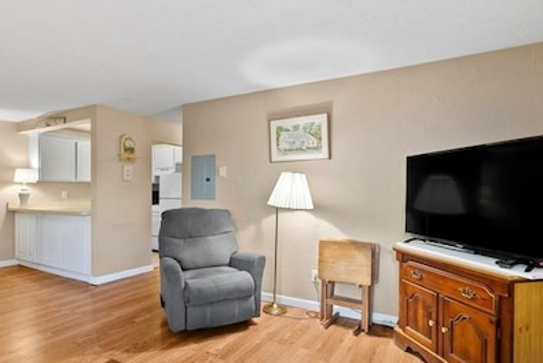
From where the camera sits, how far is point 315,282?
10.7 ft

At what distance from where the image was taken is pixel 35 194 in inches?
201

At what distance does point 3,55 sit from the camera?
2541mm

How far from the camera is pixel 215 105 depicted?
3.87m

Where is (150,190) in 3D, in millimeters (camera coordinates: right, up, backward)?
(-1729, -137, -4699)

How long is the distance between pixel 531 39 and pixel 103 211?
4.35 m

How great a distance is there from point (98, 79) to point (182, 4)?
1.64 metres

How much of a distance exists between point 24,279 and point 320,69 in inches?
171

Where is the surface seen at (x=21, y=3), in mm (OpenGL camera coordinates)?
(-1396, 983, -1855)

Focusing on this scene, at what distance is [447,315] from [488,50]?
1907 mm

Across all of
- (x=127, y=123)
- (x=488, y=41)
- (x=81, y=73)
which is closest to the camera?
(x=488, y=41)

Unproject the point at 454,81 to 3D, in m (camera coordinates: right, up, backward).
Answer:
(1.39, 0.76, -2.73)

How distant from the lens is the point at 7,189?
484 cm

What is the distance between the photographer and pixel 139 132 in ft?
14.9

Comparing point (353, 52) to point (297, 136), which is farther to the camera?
point (297, 136)

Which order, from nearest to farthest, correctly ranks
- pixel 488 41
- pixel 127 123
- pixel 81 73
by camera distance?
pixel 488 41
pixel 81 73
pixel 127 123

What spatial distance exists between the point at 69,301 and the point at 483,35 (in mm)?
4236

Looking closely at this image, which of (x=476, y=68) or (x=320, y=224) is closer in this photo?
(x=476, y=68)

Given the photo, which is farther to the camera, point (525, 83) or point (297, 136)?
point (297, 136)

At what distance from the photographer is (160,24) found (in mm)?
2120

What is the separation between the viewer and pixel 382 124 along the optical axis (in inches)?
118

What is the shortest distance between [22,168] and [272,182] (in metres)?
4.09

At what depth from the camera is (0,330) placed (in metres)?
2.59
